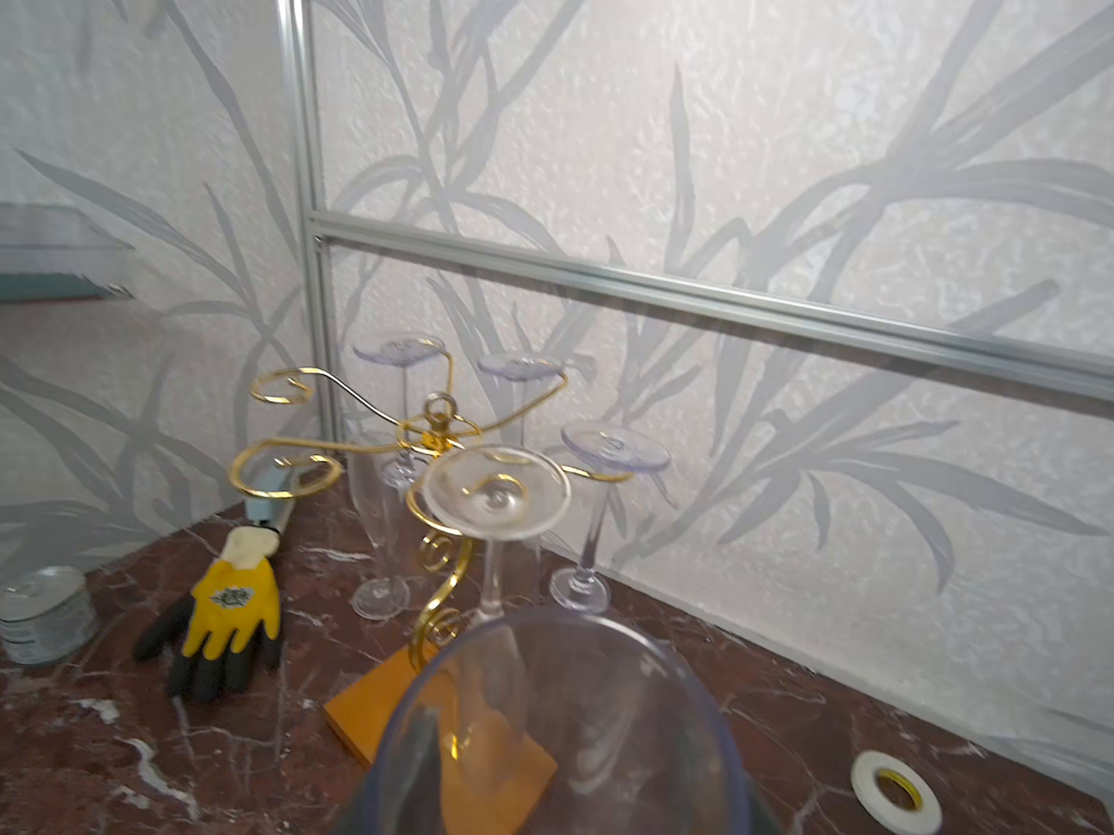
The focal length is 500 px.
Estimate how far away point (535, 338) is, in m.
0.711
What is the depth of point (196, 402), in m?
0.755
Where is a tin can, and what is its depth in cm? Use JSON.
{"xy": [44, 614], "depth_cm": 50.2}
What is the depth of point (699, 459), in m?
0.653
